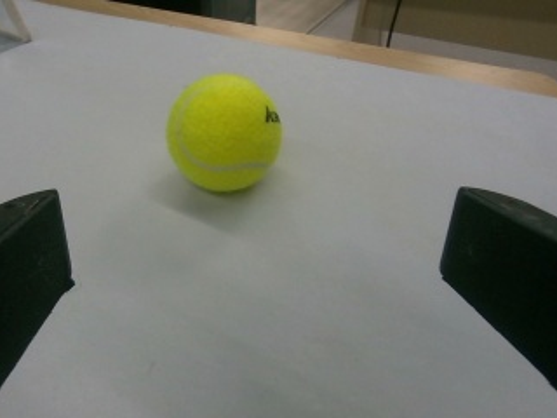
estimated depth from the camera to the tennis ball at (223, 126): 19.1 cm
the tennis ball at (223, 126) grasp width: 6.2 cm
